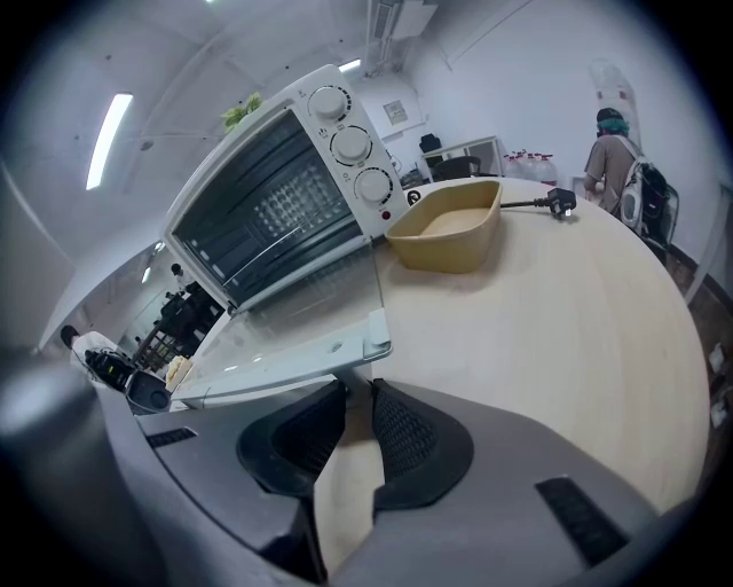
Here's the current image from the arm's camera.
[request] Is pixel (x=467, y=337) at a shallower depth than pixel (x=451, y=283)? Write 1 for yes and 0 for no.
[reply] 1
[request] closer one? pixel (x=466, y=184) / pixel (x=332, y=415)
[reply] pixel (x=332, y=415)
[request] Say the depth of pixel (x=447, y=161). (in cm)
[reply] around 141.0 cm
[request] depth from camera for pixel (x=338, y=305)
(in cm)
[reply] around 21.1 cm
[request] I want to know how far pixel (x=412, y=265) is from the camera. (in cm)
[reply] around 18.9 cm
